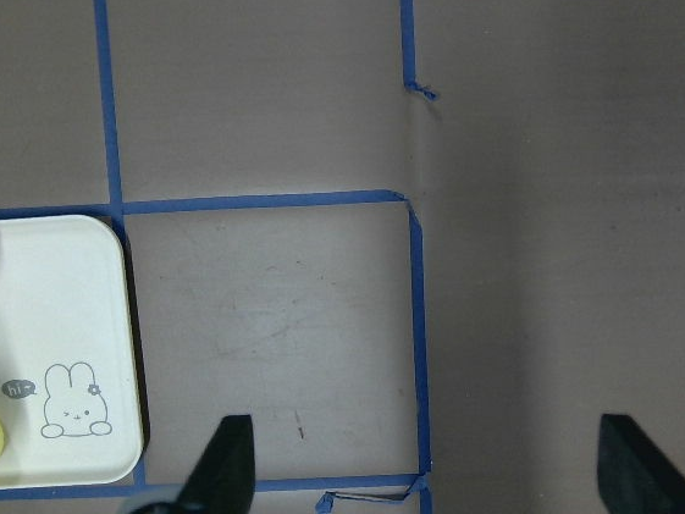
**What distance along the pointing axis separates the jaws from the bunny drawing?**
Only counting the approach direction, the bunny drawing is forward of the fingertip plane by 29.3cm.

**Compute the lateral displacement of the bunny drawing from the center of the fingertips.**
Measured sideways from the fingers, the position of the bunny drawing is 27.3cm left.

